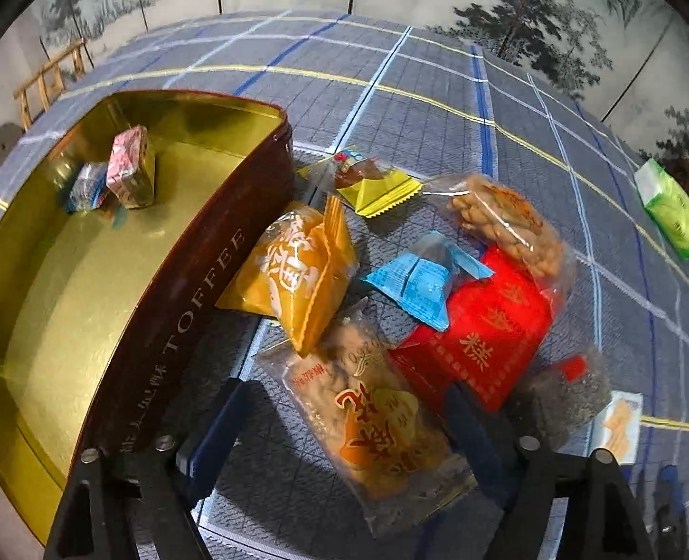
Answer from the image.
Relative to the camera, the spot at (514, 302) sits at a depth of 5 in.
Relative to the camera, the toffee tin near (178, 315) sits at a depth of 4 in.
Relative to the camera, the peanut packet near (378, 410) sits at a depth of 4 in.
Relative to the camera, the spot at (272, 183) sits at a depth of 5 in.
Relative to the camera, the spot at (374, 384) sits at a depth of 4 in.
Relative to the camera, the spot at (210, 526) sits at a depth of 3 in.
